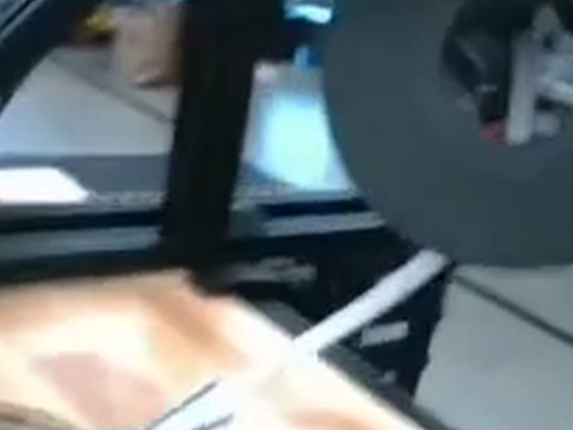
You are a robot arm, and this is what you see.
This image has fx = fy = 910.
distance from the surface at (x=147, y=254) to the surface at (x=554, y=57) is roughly 39.8 cm
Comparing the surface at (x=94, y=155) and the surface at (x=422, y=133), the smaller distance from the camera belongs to the surface at (x=422, y=133).
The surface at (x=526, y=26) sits 16.0 cm from the camera.
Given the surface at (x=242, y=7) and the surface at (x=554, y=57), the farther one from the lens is the surface at (x=242, y=7).
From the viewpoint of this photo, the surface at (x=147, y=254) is 53.3 cm away.
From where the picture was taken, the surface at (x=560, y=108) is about 15.7 cm away.
